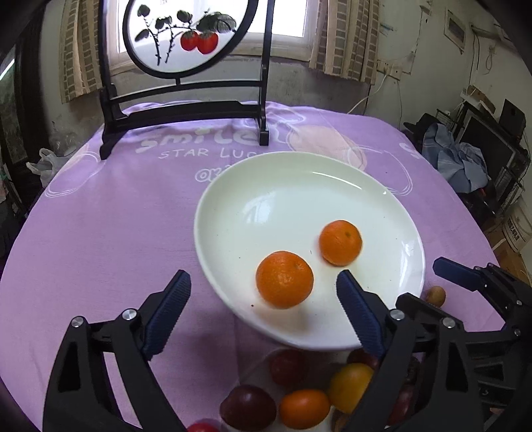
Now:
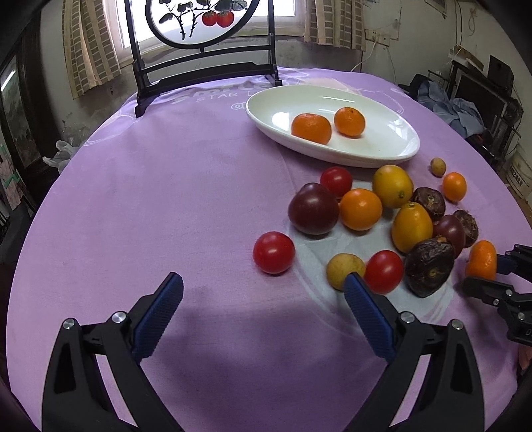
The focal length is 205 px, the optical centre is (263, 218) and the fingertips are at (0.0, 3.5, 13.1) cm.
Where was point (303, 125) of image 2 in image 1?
[274, 280]
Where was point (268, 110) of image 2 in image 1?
[237, 195]
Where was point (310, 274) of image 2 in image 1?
out of view
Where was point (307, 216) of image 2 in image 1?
[238, 423]
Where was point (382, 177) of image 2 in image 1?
[344, 386]
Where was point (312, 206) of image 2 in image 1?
[244, 418]
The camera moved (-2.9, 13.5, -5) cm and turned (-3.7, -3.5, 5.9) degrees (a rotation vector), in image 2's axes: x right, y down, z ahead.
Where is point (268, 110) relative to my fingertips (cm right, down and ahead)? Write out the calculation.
In image 1: (237, 195)
Lens distortion: too large to triangulate
Depth by eye: about 28.2 cm
Right of the camera: about 0.8 cm
Down from the camera: about -16.6 cm
Offset = (right, down, depth) - fingertips = (0.8, -16.6, 28.2) - (0.0, 3.5, 13.1) = (0.8, -20.1, 15.1) cm
Would the fingertips close on that exact spot? no
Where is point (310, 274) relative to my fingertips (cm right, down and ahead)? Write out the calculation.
In image 1: out of view, so can't triangulate
Depth by eye: about 13.8 cm
Right of the camera: about 3.3 cm
Down from the camera: about 3.9 cm
Offset = (right, down, depth) - fingertips = (3.3, 3.9, 13.8) - (0.0, 3.5, 13.1) = (3.3, 0.4, 0.7) cm
Would the fingertips close on that exact spot? maybe
